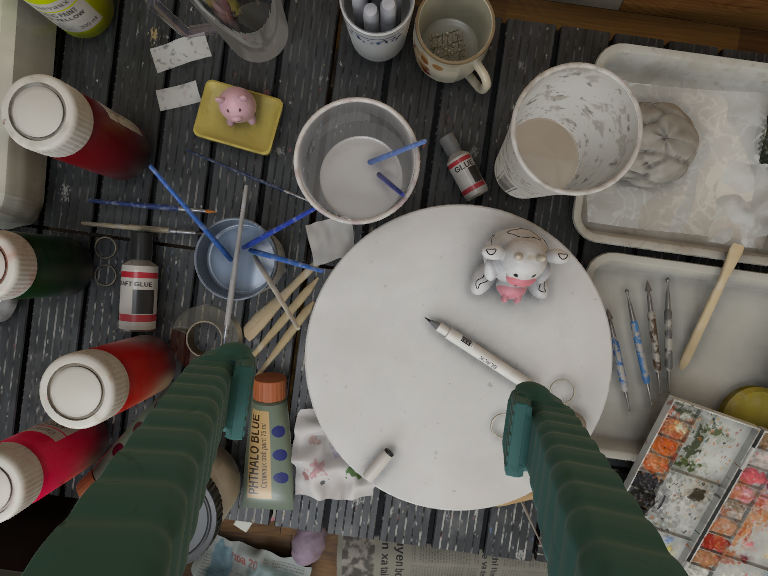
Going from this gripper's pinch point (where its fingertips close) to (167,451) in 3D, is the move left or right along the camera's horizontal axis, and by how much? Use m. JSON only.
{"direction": "left", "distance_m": 0.057}

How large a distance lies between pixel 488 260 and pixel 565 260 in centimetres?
6.4

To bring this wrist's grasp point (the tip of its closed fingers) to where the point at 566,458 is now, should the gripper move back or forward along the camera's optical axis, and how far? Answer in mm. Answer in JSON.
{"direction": "back", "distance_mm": 110}

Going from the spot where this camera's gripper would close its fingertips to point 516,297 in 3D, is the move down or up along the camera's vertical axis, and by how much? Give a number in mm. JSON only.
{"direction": "up", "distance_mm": 58}

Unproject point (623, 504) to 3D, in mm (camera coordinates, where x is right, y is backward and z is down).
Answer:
(68, -147, 62)

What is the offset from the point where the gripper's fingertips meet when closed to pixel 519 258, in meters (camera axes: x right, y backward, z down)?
(0.112, -0.118, -0.090)

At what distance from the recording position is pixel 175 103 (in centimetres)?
54.0

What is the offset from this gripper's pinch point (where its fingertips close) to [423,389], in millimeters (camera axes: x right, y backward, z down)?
(40, -194, 30)

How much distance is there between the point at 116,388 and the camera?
1.396 ft

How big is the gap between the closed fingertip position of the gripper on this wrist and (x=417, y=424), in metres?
0.208

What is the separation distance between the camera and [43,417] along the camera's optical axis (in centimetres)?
55.1

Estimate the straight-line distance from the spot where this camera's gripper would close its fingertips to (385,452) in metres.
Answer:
0.206

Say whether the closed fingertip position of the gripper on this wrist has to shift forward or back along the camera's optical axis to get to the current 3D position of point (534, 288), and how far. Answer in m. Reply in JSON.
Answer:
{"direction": "forward", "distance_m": 0.176}

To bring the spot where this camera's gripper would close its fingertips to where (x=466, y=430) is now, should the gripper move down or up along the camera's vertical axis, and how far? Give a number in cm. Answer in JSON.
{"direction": "down", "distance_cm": 6.9}

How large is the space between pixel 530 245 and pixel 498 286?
0.193 ft

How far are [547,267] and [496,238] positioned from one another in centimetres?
5.1

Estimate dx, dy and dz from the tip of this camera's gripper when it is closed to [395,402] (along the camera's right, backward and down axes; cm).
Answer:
(1.4, -19.5, 4.2)

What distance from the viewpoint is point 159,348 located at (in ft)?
1.714

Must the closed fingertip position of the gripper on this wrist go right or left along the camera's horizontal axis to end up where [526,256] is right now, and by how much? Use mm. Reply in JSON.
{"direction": "right", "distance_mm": 119}

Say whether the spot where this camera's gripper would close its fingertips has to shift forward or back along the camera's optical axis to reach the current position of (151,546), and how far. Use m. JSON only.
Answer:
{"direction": "back", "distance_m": 0.201}
